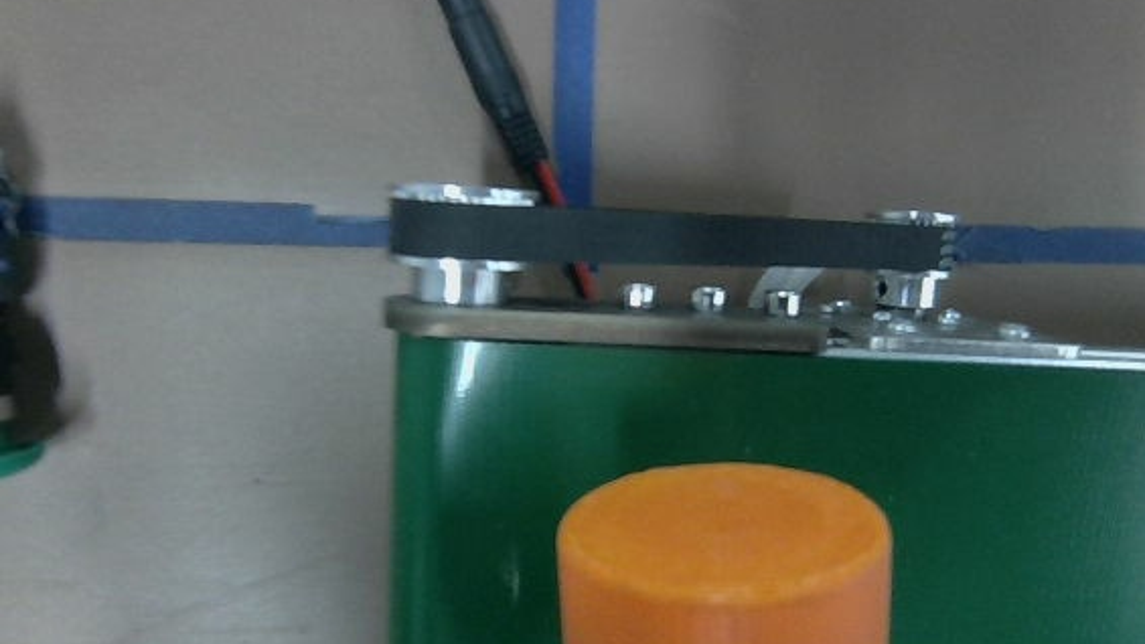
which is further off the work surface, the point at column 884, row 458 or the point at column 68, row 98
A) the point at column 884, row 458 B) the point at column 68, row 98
A

